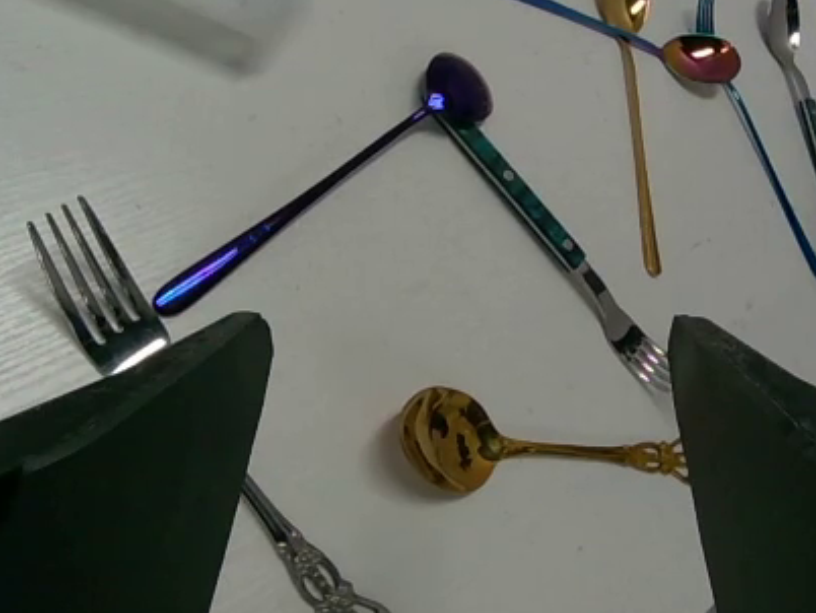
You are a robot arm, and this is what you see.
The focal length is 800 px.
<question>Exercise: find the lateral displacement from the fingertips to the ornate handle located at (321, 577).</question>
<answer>Left 0.058 m.</answer>
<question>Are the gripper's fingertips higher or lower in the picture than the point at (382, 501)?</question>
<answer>Higher.</answer>
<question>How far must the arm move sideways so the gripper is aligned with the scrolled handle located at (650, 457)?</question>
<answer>Right 0.084 m.</answer>
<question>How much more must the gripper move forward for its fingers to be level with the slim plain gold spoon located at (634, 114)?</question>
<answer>0.288 m.</answer>
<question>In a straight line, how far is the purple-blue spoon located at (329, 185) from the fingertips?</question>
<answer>0.209 m.</answer>
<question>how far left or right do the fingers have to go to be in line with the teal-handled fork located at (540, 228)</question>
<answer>Right 0.027 m.</answer>
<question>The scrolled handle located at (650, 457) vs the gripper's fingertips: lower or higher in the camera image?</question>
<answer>Lower.</answer>
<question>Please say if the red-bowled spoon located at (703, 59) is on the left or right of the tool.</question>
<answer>Right.</answer>
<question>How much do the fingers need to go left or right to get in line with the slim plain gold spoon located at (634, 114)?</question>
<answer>Right 0.089 m.</answer>
